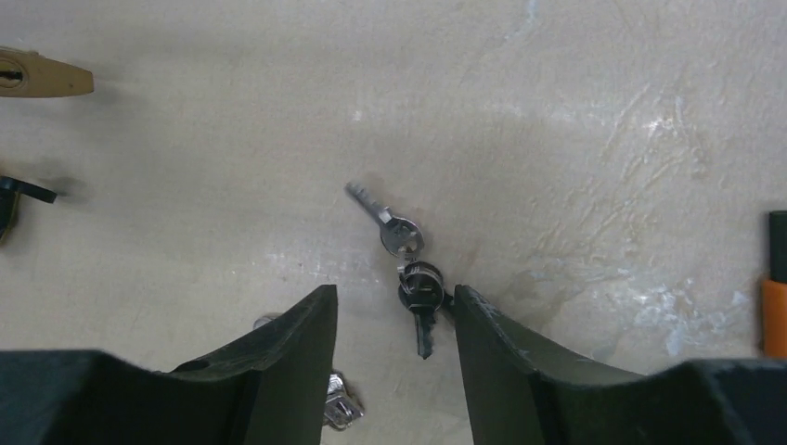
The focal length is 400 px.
Q1. With zero at the image's left edge, would a horizontal ruler reading at the brass long-shackle padlock at column 36, row 76 exceed one at the key at column 400, row 232?
A1. no

Q2. If this picture were rotated 90 degrees clockwise, which of the key at column 400, row 232 or the brass long-shackle padlock at column 36, row 76 would be further left?
A2. the key

Q3. If the brass long-shackle padlock at column 36, row 76 were packed so it is in the same image column as the key at column 400, row 232, would that mean pushing it right?
A3. yes

